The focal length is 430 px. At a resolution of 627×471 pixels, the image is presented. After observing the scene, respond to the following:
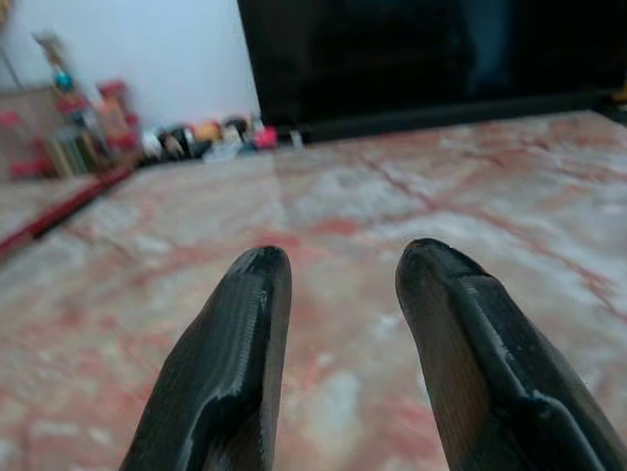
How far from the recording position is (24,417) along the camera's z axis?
325 millimetres

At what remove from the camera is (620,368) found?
26.3cm

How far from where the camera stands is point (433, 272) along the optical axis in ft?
0.281

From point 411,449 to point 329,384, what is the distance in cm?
7.2

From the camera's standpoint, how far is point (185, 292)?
439 millimetres

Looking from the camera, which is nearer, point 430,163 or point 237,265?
point 237,265

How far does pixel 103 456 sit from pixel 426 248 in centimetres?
28.4

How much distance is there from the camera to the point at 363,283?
0.395 m

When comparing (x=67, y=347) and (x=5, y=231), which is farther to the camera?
(x=5, y=231)

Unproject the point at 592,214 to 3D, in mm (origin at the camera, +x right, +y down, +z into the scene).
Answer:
(282, -21, 429)

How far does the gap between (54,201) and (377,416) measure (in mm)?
820

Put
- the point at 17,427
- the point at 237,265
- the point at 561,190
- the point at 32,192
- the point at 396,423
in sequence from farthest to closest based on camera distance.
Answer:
the point at 32,192 → the point at 561,190 → the point at 17,427 → the point at 396,423 → the point at 237,265

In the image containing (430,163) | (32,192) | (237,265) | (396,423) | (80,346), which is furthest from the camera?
(32,192)

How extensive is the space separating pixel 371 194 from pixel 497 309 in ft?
1.687

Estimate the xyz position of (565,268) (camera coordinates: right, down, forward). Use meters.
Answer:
(0.214, 0.028, 0.360)

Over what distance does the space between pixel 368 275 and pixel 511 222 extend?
16.7cm

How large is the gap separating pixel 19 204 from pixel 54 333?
579 millimetres

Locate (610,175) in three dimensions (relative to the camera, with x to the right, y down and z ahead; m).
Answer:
(0.350, -0.070, 0.499)

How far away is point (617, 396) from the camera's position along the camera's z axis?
0.813ft

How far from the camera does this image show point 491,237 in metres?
0.424

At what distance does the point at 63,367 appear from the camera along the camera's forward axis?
36.9 centimetres

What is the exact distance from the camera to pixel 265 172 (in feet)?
2.567

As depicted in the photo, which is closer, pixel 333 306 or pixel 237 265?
pixel 237 265
